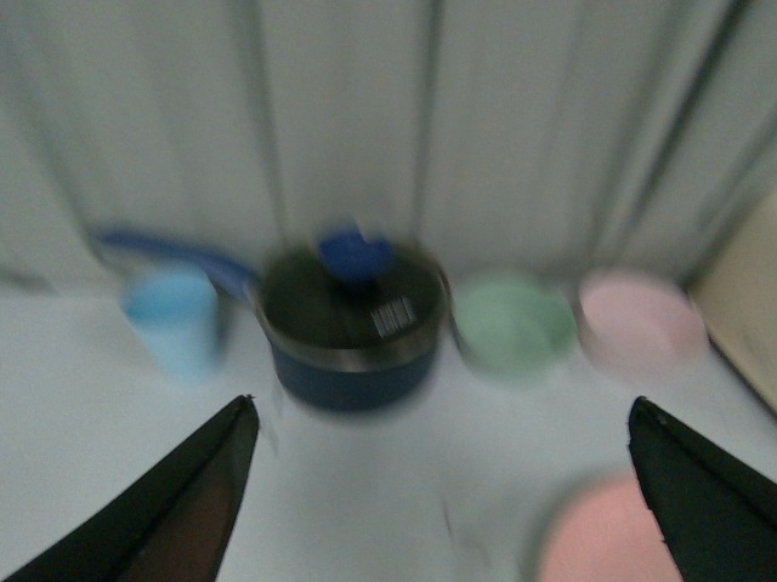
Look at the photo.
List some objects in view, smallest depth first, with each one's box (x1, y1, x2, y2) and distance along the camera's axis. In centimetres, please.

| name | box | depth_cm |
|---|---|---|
| gray curtain | [0, 0, 777, 292] | 41.9 |
| light blue cup | [121, 266, 220, 382] | 44.1 |
| beige board | [691, 190, 777, 411] | 46.0 |
| green bowl | [453, 273, 577, 376] | 51.6 |
| light pink bowl | [579, 272, 708, 372] | 52.7 |

